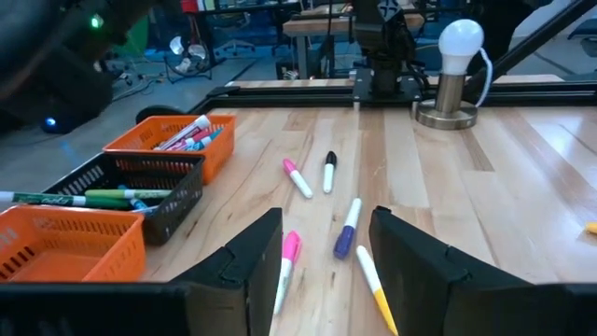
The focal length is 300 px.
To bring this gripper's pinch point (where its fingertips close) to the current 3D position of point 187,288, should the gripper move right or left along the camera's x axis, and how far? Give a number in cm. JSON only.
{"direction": "left", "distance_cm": 2.3}

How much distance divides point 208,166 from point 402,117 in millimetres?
342

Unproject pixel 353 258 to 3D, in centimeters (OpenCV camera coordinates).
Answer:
(4.9, 8.1, 28.0)

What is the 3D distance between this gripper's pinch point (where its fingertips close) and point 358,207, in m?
0.224

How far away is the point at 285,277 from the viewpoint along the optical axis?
26.0cm

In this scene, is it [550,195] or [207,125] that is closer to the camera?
[550,195]

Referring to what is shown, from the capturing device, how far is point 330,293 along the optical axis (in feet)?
0.822

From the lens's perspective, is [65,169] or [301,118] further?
[65,169]

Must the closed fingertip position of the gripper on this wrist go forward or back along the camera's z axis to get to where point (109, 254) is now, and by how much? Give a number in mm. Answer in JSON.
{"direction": "forward", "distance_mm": 124}

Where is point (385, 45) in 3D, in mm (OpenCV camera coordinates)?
(142, -210, 502)

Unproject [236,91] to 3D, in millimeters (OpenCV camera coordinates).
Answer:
(-146, -179, 687)

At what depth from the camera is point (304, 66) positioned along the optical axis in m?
1.848

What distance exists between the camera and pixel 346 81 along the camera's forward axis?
28.17 inches

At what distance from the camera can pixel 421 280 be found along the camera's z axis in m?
0.071

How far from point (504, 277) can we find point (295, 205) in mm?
294

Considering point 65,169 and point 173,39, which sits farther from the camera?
point 173,39

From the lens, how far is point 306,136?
1.637ft

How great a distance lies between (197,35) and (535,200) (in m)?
4.463

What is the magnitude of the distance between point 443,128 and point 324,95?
244 millimetres

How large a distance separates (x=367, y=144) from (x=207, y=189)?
0.241m

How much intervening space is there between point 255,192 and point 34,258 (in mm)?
236

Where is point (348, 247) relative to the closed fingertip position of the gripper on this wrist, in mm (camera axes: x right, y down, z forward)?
(35, 53, 173)

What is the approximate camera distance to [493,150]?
413 mm

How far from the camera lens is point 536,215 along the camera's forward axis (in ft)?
0.998

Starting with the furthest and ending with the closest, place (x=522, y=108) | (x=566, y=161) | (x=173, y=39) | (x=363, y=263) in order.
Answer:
(x=173, y=39), (x=522, y=108), (x=566, y=161), (x=363, y=263)

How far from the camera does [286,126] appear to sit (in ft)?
1.767

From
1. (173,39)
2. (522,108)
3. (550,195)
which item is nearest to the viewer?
(550,195)
